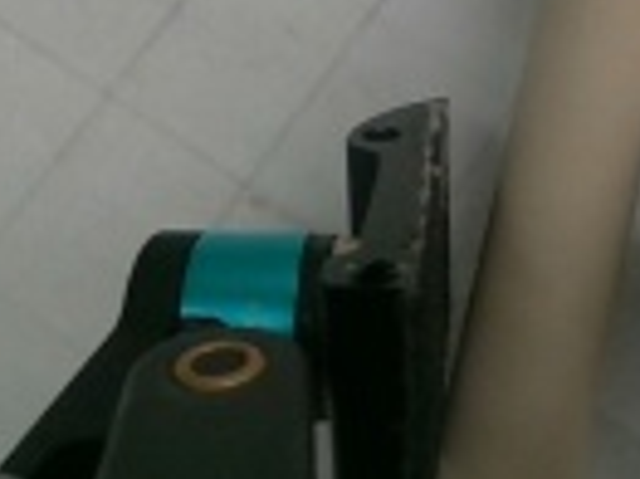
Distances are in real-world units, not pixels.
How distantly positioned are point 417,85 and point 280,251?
0.140 ft

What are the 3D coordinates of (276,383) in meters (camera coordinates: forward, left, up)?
(0.068, 0.002, -0.009)

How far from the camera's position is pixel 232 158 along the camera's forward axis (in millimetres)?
119

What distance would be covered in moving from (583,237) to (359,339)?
28mm

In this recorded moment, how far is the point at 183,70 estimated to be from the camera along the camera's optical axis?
0.122 meters

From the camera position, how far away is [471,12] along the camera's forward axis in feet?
0.387

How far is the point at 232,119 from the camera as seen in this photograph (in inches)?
4.71

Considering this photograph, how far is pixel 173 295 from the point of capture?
0.080 m

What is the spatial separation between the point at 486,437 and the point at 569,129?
27mm

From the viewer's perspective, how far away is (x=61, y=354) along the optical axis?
11.7 centimetres

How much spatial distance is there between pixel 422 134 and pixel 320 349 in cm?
2.1

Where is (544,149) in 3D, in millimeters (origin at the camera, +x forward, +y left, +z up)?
(91, -20, 8)

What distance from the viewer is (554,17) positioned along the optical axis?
106 mm

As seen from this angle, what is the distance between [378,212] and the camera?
7.7 centimetres

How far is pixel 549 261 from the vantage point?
8.9 centimetres

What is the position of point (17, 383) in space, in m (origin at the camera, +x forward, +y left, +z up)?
(0.117, 0.031, -0.015)

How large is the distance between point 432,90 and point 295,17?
18mm
